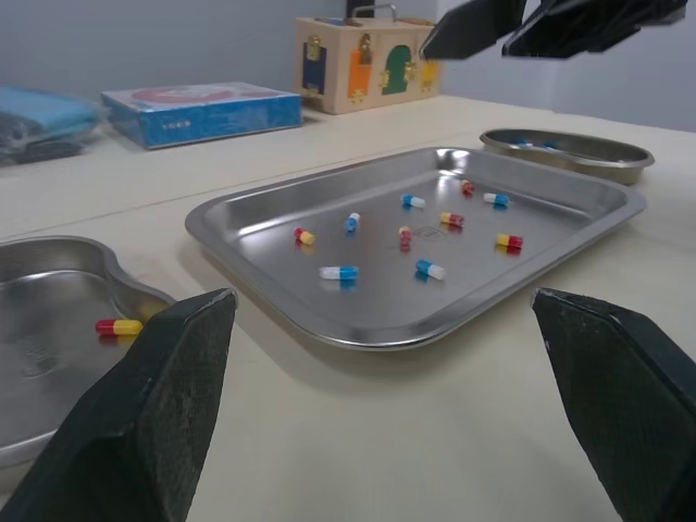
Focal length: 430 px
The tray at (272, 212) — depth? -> 0.333 m
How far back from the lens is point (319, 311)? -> 0.223 m
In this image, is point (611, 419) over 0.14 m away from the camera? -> no
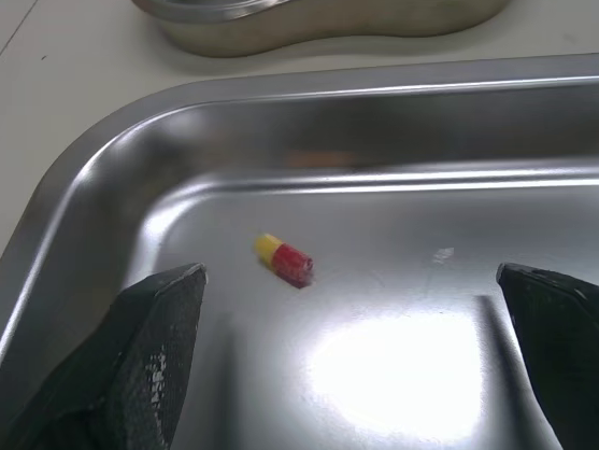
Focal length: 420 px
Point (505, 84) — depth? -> 0.119 m
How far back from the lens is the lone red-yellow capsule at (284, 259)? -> 0.120 m
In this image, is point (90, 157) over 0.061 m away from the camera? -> yes
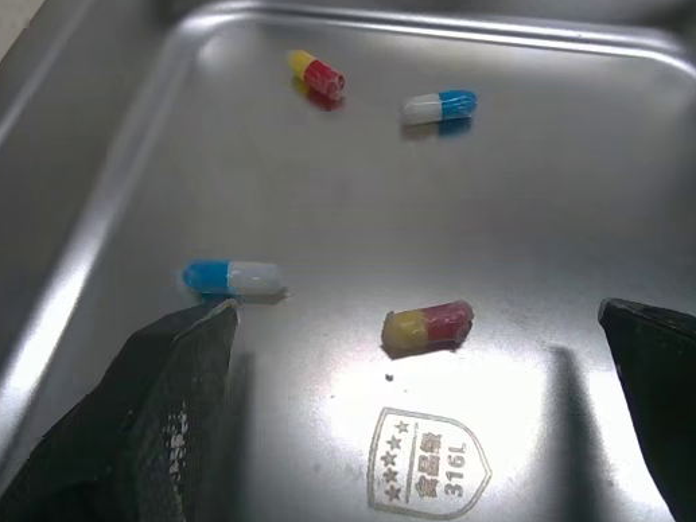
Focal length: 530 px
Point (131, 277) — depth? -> 0.132 m
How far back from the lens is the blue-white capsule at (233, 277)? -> 0.122 m
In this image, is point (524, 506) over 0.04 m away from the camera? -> yes
